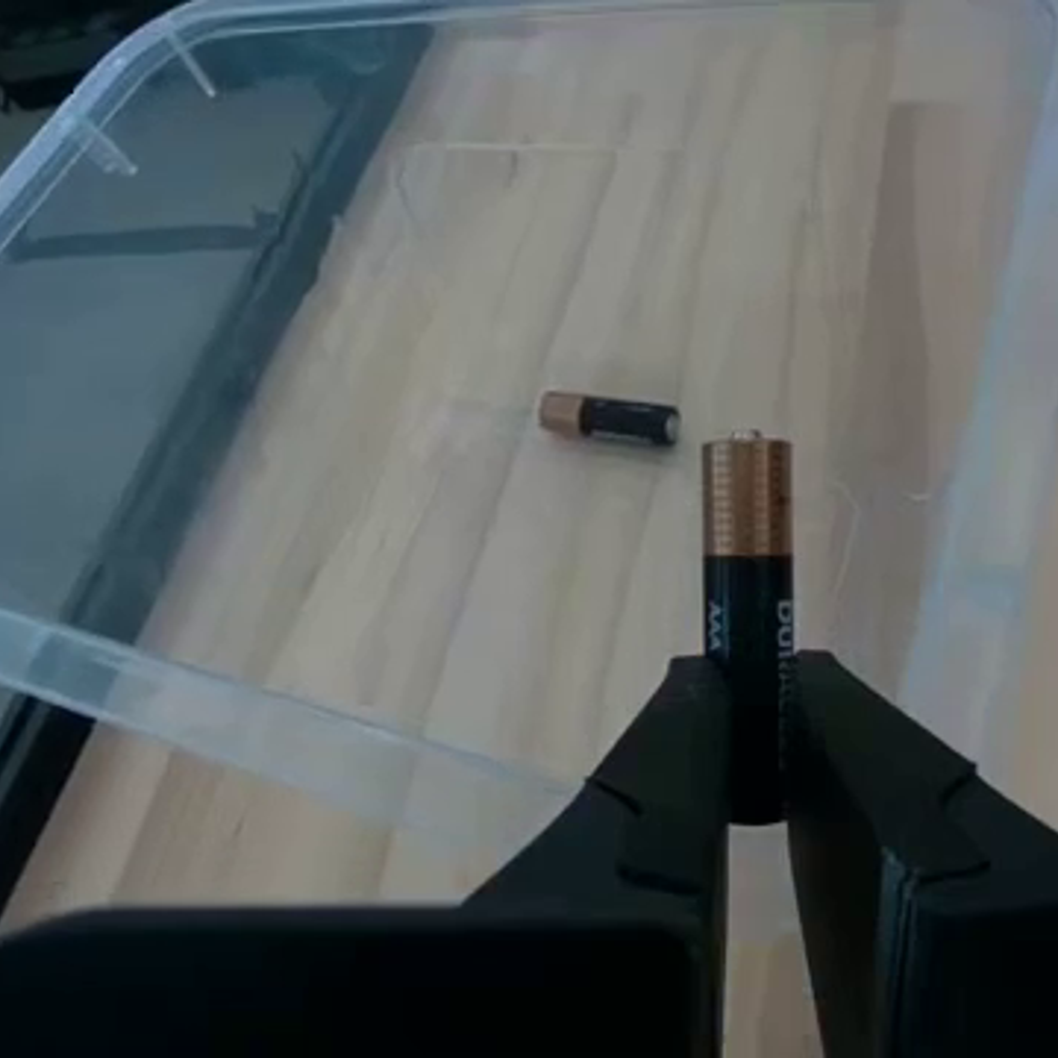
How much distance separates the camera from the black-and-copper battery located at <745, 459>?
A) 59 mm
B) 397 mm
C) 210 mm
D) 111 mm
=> D
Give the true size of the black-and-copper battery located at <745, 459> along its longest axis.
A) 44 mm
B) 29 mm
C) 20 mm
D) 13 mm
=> A
